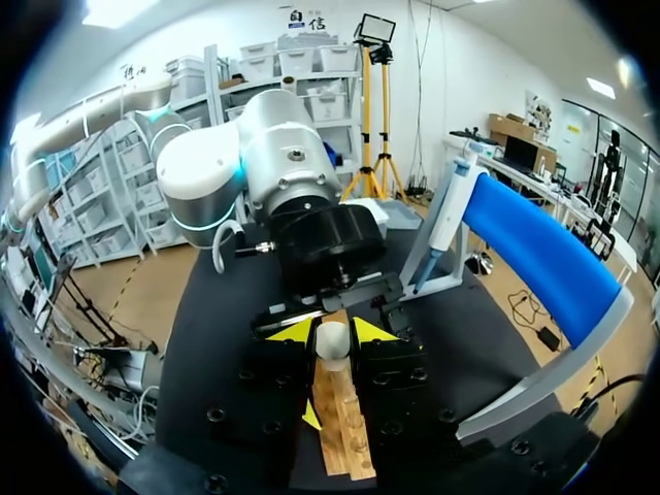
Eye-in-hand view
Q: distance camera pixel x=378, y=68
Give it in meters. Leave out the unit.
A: 1.694
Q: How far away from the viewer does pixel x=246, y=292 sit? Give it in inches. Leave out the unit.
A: 17.3
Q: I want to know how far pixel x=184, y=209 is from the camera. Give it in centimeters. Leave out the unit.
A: 20.8
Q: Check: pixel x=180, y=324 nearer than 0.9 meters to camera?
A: yep
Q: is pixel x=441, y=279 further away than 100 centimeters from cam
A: nope
